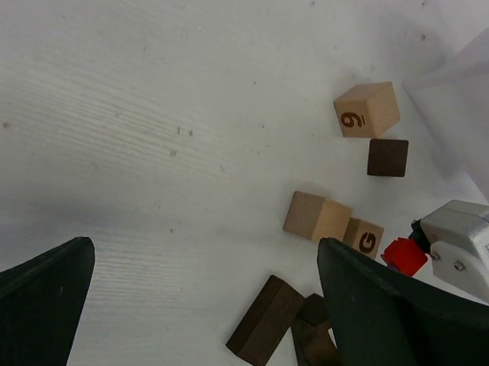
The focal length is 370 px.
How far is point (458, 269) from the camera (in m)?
0.219
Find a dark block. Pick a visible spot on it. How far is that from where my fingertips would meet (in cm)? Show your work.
Where the fingertips would meet: at (201, 263), depth ≈ 14.8 cm
Dark block: at (268, 318), depth ≈ 25.5 cm
Forward = object depth − fingertip depth = 25.5 − 14.8 = 10.7 cm
Right of the fingertips ≈ 4.0 cm
Down from the fingertips ≈ 5.6 cm
Distance = √(forward² + right² + down²) = √(10.7² + 4.0² + 5.6²) = 12.7 cm
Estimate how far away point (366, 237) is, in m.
0.273
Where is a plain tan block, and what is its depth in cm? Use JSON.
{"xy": [367, 110], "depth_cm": 25.4}
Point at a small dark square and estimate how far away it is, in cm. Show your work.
Position in the image: (387, 160)
Opposite edges: (369, 156), (406, 159)
Size in pixels = √((406 − 369)² + (159 − 156)²) = 37 px
Real size ≈ 2.9 cm
Depth = focal length × real size / size in pixels = 370 × 2.9 / 37 = 29.0 cm
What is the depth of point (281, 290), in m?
0.258
